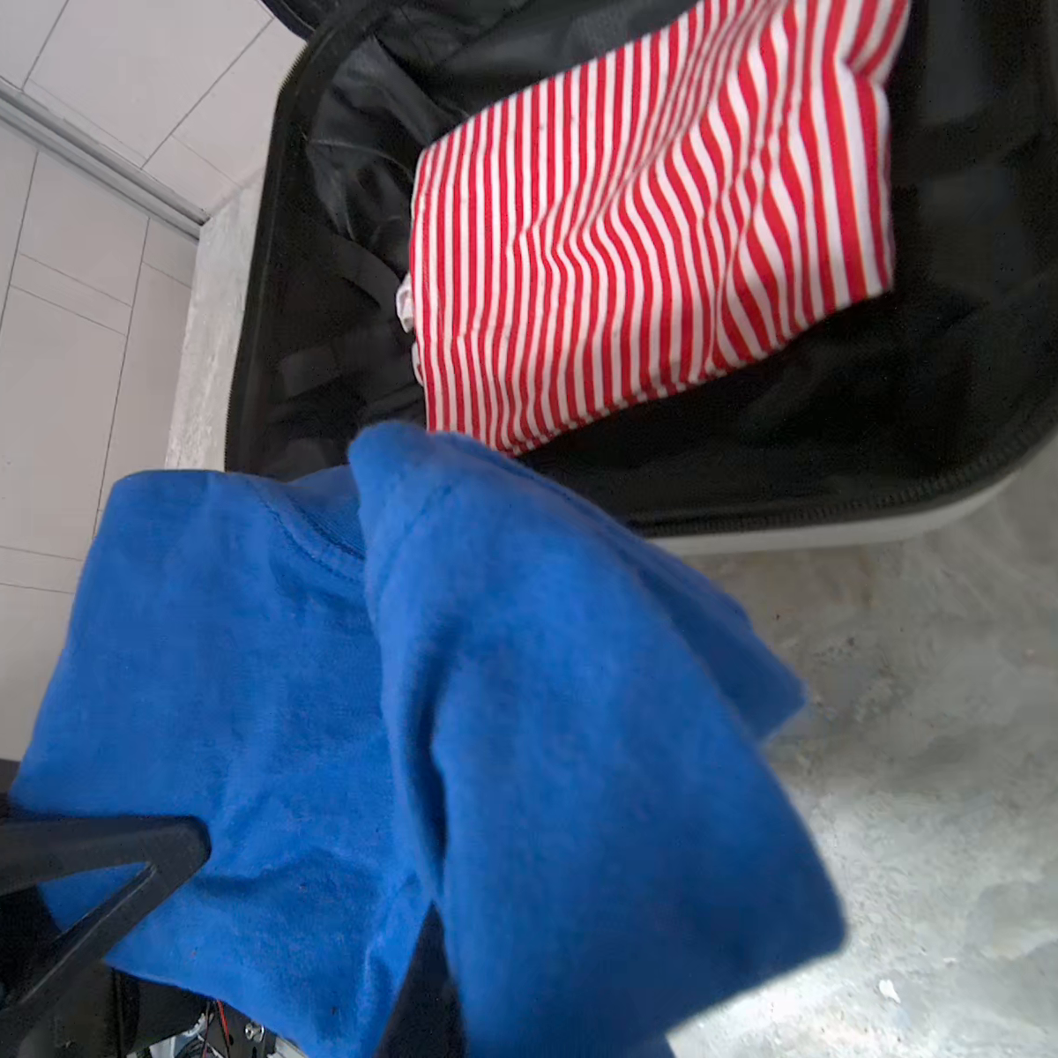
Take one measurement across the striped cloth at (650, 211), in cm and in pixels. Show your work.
Physical size ≈ 23.8 cm
Edge pixels: (412, 307), (887, 117)
Apparent size = √((887 - 412)² + (307 - 117)²) = 512 px
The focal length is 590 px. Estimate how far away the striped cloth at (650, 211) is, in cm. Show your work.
Distance from the camera = focal length · physical size / apparent size = 590 · 23.8 / 512 = 27.4 cm
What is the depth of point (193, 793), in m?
0.189
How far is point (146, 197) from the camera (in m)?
0.769
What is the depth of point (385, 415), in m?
0.401
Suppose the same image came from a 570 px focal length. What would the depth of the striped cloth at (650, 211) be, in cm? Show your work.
Distance from the camera = focal length · physical size / apparent size = 570 · 23.8 / 512 = 26.5 cm
